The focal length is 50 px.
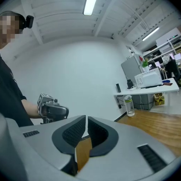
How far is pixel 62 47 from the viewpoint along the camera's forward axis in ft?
3.51

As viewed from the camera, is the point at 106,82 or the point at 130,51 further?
the point at 130,51

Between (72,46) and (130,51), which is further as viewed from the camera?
(130,51)

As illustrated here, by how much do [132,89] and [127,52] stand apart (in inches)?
57.15

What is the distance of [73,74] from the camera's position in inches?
42.46

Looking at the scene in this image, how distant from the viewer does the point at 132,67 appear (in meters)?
1.15

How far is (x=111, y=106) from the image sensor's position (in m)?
1.22

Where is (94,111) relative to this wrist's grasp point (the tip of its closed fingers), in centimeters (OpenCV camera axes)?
(10.9, 40.1, 100.5)

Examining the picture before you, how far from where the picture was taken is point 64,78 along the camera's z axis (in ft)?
3.37

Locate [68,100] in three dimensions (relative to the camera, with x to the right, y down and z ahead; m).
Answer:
(-0.438, 0.208, 1.004)

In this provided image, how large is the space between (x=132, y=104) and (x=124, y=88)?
1203 millimetres

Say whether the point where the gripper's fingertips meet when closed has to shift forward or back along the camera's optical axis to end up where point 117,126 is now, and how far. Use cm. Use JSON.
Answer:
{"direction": "back", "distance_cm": 3.9}

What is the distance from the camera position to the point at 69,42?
44.55 inches

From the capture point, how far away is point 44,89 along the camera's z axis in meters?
0.90

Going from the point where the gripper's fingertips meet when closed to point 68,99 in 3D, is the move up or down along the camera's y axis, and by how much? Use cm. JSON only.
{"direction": "down", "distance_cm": 13.5}

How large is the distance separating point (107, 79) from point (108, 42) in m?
1.49

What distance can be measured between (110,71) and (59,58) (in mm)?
1300

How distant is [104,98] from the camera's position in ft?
3.91

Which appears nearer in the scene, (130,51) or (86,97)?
(86,97)

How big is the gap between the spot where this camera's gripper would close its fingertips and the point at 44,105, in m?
0.20

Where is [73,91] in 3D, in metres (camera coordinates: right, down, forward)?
(-0.339, 0.018, 1.048)

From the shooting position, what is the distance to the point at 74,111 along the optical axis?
1.01 metres

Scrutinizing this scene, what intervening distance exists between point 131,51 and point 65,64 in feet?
7.72

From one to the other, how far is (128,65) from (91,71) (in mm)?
1056

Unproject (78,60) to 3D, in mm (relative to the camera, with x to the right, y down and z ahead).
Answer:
(-272, -701, 1139)
